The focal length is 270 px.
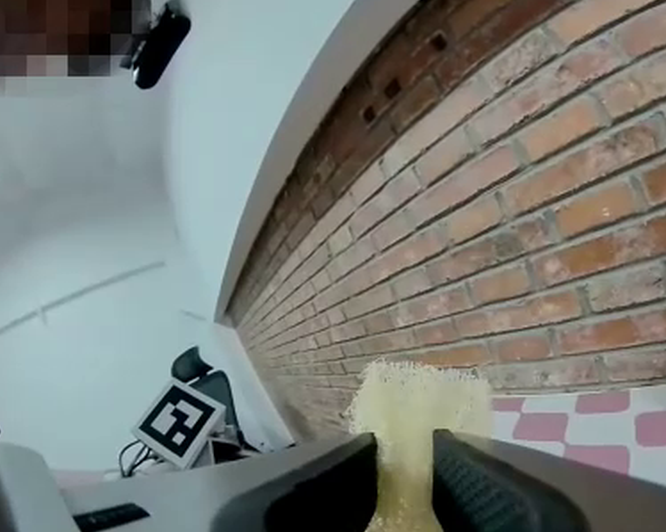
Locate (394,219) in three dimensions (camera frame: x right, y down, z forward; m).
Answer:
(0.128, -0.101, 0.563)

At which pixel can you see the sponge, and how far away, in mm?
(410, 438), 102 mm

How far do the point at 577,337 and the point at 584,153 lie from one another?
0.274 meters

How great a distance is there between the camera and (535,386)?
0.362 metres

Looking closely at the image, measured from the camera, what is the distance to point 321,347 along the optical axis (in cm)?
105.7

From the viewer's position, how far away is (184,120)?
1.150 m

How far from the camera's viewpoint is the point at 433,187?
46.3 cm

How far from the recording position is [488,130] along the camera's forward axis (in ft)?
1.156

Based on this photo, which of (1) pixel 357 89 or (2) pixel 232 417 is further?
(2) pixel 232 417

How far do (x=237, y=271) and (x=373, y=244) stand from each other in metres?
1.020

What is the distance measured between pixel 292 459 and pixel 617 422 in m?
0.421

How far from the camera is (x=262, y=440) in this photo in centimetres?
208.5

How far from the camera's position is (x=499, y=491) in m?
0.047

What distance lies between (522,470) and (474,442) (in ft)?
0.096

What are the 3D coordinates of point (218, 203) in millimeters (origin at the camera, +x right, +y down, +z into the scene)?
(-448, -243, 1055)

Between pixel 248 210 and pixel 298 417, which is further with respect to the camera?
pixel 298 417

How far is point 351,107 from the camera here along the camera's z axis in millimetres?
586

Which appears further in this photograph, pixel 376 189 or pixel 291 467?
pixel 376 189
